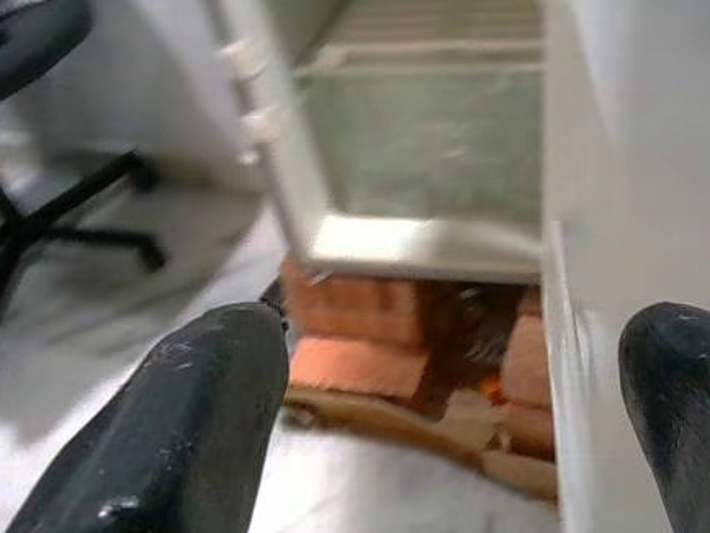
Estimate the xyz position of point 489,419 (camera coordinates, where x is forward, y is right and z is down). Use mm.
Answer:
(902, 188, 214)

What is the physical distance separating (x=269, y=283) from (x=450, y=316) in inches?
14.50

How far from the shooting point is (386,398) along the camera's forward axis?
2.974ft

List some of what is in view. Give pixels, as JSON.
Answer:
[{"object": "clear bottom drawer", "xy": [419, 144]}]

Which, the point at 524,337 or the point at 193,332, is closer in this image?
the point at 193,332

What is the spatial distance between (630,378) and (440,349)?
0.892 metres

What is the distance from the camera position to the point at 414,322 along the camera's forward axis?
0.925m

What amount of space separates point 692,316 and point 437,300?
0.867 metres

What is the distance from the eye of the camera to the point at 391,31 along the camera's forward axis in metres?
0.782

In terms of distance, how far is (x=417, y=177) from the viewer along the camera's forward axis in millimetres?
866

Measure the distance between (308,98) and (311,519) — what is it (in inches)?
21.16

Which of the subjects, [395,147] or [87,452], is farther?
[395,147]

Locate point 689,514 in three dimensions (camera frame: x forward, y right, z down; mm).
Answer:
(75, 40, 30)

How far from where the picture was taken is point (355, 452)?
0.917 m

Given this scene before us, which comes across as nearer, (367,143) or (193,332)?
(193,332)

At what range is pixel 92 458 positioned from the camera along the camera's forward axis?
0.203 ft

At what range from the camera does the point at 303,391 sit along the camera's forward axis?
942mm

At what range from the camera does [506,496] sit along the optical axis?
82.5 centimetres
